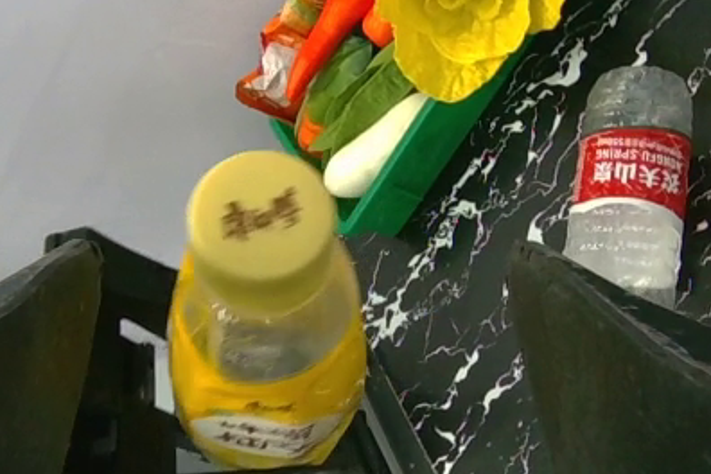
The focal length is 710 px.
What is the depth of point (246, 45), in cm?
77.2
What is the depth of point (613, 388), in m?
0.097
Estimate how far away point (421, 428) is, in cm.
54.6
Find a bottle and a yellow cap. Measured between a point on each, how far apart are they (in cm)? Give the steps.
Bottle: at (625, 219), depth ≈ 40.4 cm
Yellow cap: at (263, 210), depth ≈ 14.2 cm
Gap across the image ≈ 19.1 cm
Depth gap = 40.4 − 14.2 = 26.2 cm
Total distance = √(gap across the image² + depth gap²) = √(19.1² + 26.2²) = 32.4 cm
